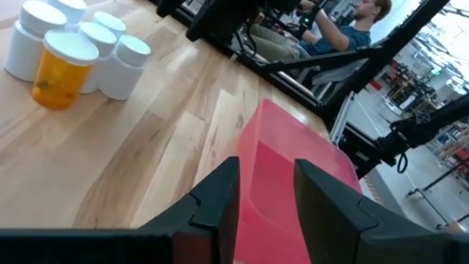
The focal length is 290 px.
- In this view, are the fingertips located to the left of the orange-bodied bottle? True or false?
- False.
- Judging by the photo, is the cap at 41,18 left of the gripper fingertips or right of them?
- Left.
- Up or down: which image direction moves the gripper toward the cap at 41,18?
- Up.
